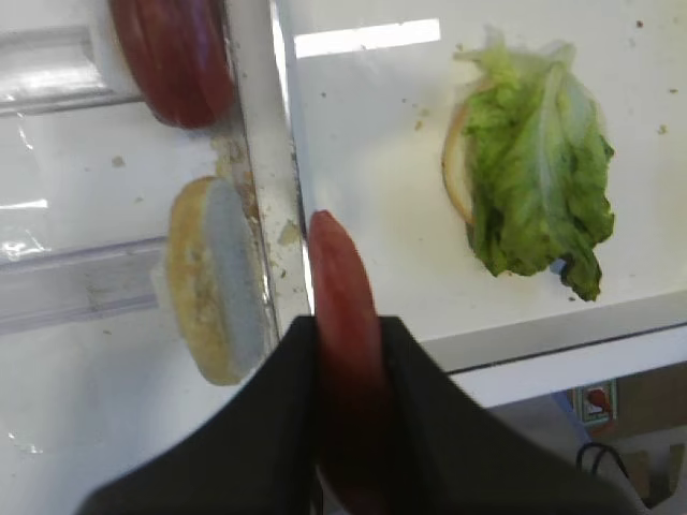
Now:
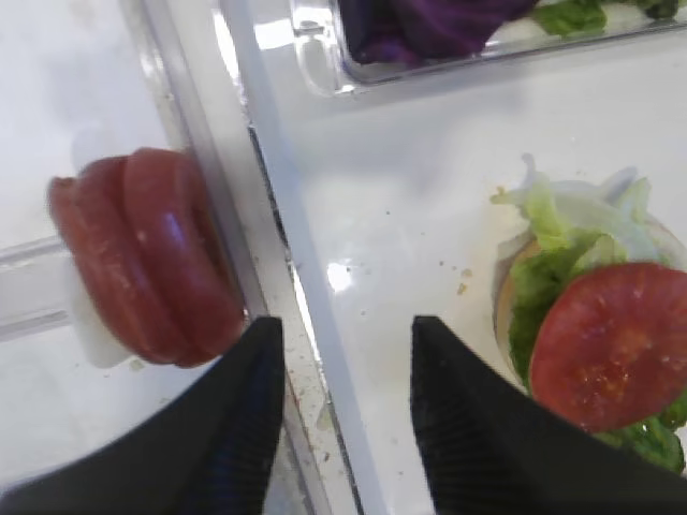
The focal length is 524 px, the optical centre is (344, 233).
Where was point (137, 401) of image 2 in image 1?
[113, 194]
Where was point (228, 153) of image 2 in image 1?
out of view
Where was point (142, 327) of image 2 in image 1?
[156, 39]
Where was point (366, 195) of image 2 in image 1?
[347, 24]
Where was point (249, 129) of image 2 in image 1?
out of view
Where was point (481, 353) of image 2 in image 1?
[430, 189]
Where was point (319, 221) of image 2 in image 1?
[303, 41]
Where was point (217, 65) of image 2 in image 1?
out of view
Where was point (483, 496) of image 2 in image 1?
on the gripper
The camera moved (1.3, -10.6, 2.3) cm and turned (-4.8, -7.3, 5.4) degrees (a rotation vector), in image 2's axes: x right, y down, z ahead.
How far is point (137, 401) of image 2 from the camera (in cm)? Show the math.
In image 1: (113, 194)
Lens distortion: small
With the camera's turn undone = (113, 194) rotated by (4.8, 7.3, -5.4) degrees = (183, 170)
Parallax in y = 170 - 401 = -231 px
Pixels from centre = 170 - 233 = -63 px
Depth = (focal length * move down - pixels from centre * move ahead) / parallax = (524 * (-10.6) - (-63) * 2.3) / (-231) = (-5554.4 - (-144.9)) / (-231) = -5409.5 / (-231) = 23.4 cm
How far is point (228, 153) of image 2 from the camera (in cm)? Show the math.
In image 1: out of view, so can't triangulate
Depth ~ 21.2 cm
